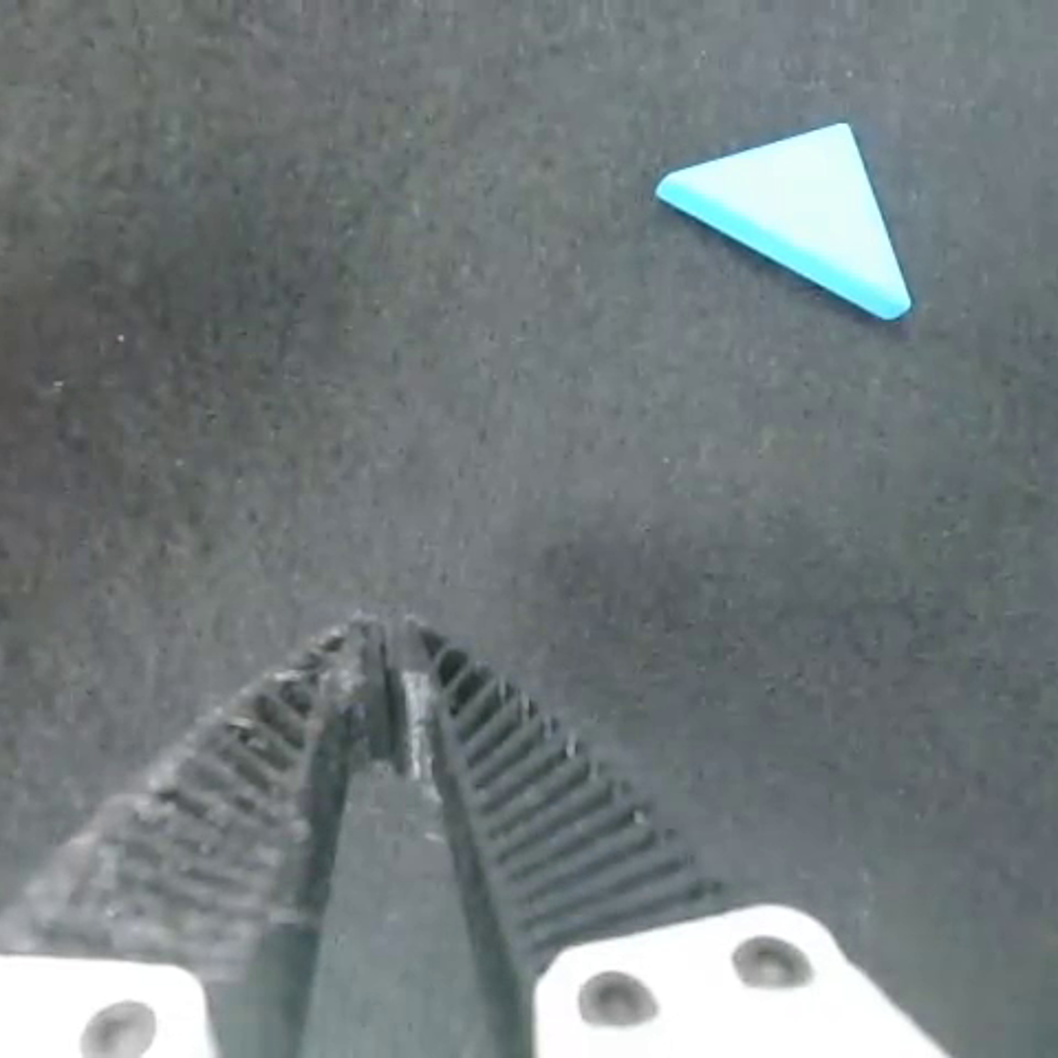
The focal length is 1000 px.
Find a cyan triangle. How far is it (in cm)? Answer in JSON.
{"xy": [799, 208], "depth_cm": 17.6}
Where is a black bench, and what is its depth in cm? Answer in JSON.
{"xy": [102, 331], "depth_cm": 17.1}
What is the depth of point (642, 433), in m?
0.178
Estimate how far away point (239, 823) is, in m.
0.093
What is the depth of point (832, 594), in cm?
18.0
